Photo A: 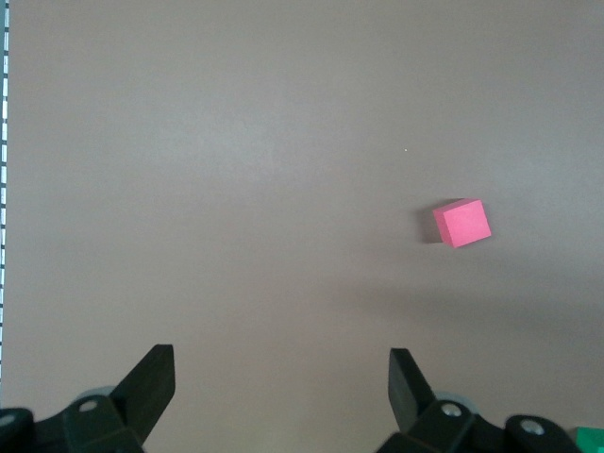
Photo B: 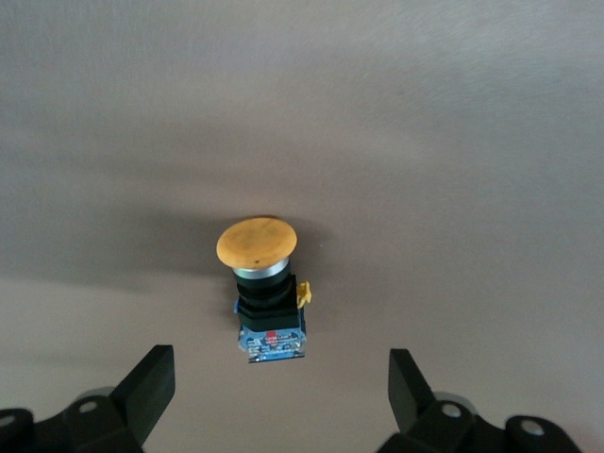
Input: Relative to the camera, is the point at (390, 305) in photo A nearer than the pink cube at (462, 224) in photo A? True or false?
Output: false
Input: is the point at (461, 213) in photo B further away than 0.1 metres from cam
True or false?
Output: true
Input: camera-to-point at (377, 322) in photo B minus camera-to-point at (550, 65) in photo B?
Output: 0.069 metres
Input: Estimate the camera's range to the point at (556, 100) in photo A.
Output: 0.583 metres
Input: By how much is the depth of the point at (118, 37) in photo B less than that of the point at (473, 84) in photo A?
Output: 0.445 metres
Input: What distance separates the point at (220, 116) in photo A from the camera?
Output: 0.633 metres
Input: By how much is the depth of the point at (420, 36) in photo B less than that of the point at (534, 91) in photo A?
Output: 0.433 metres
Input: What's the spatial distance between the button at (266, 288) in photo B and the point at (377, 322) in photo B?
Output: 0.086 metres
